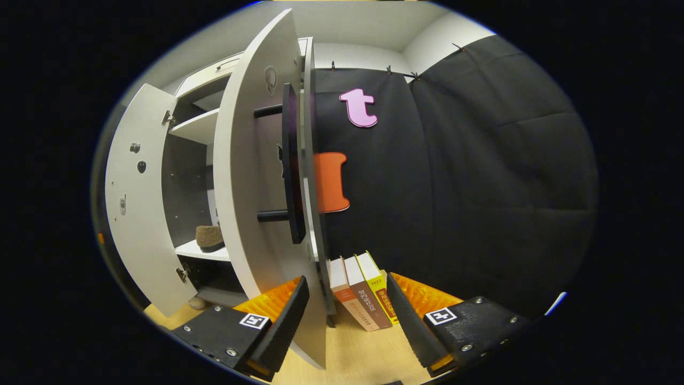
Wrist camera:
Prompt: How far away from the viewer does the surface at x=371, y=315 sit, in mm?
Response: Approx. 359 millimetres.

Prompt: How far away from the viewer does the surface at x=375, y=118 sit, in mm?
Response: Approx. 836 millimetres.

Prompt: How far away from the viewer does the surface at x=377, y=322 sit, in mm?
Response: Approx. 365 millimetres.

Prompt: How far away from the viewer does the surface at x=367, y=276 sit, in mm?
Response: Approx. 372 millimetres.

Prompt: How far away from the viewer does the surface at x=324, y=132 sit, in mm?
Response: Approx. 800 millimetres.

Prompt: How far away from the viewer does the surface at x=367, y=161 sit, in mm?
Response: Approx. 831 millimetres.

